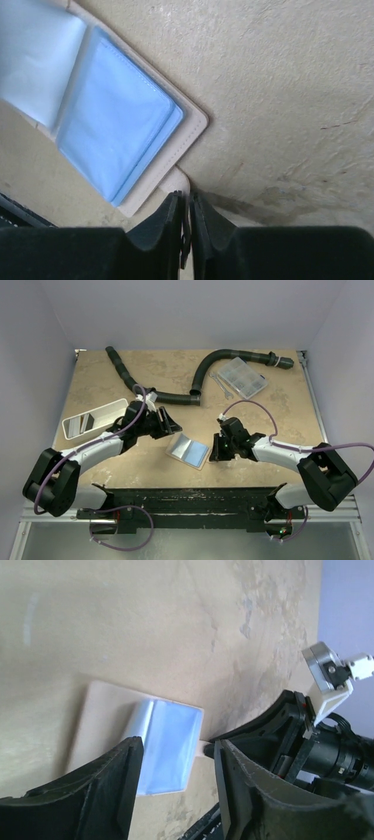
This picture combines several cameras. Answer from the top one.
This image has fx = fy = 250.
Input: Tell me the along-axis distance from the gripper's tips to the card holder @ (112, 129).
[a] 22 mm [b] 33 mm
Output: [b] 33 mm
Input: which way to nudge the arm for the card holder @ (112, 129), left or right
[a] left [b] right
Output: [a] left
